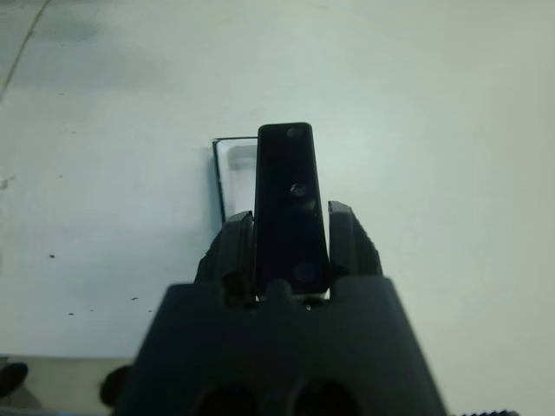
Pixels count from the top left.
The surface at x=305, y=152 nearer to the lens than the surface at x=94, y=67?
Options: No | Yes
Yes

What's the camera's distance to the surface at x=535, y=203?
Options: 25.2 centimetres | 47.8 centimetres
25.2 centimetres

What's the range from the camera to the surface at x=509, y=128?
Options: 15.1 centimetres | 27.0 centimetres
27.0 centimetres

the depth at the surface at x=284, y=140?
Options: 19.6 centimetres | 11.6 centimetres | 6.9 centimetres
11.6 centimetres

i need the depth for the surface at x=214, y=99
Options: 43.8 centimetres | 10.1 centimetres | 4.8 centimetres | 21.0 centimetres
21.0 centimetres

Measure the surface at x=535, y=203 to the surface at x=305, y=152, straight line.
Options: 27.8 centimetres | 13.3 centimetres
27.8 centimetres

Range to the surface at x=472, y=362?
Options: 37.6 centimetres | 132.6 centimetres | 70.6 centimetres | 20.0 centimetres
20.0 centimetres

